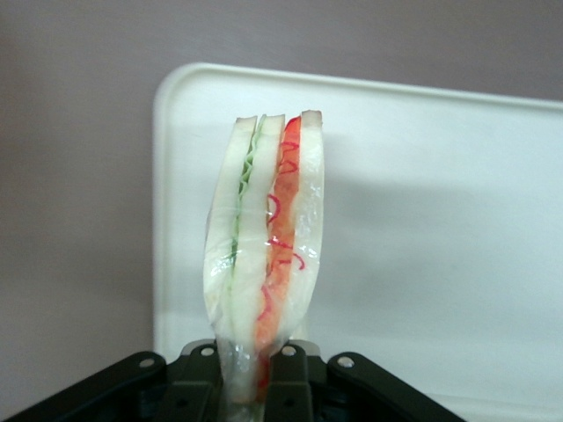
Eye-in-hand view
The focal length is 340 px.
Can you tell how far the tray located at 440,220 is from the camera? Roughly 25.6cm.
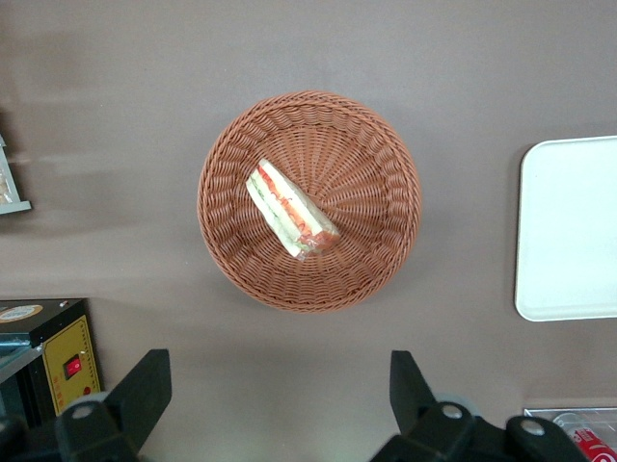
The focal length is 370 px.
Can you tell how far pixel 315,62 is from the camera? Roughly 49.9cm.
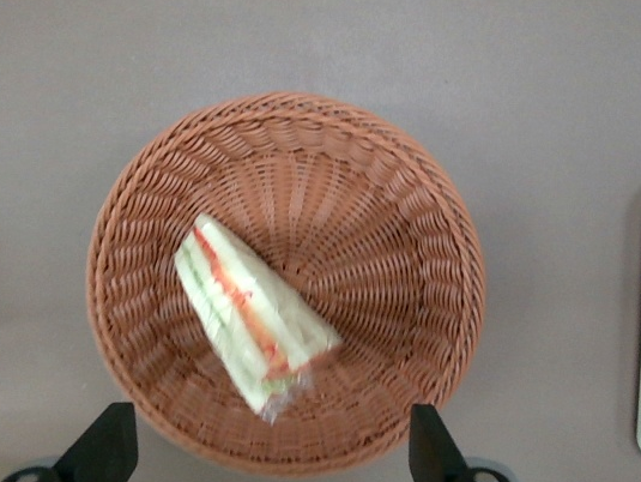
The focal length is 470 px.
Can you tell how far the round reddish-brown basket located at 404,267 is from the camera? Roughly 37.5cm.
